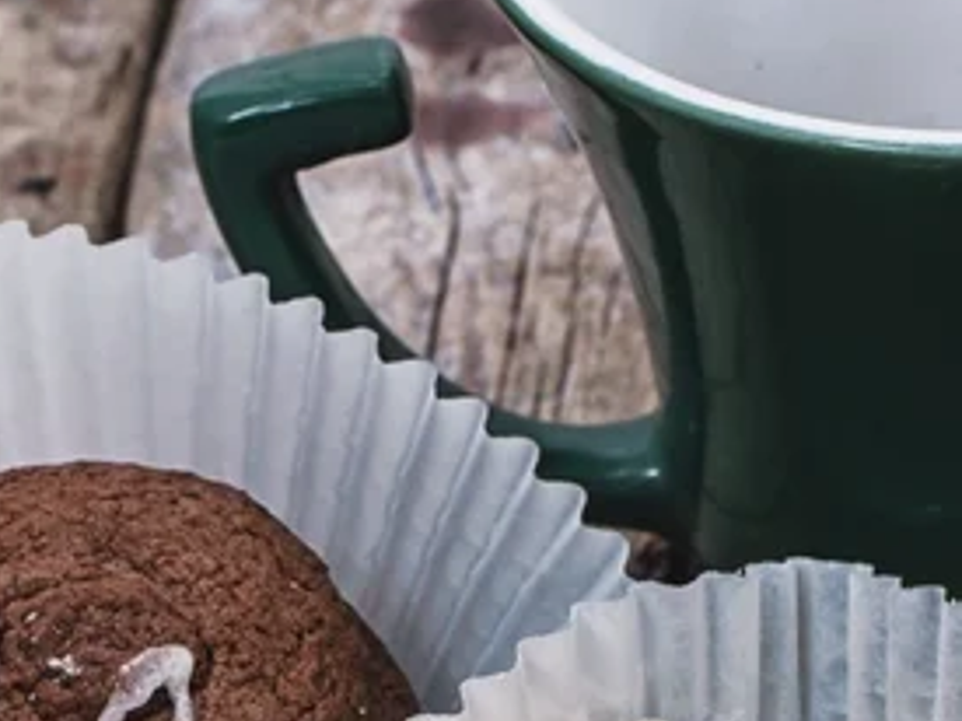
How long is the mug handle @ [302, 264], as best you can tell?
5.8 centimeters
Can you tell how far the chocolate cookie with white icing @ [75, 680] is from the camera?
48.3 centimeters
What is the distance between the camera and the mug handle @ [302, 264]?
52.4 centimeters
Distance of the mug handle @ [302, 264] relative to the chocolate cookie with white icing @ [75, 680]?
6.1 centimeters
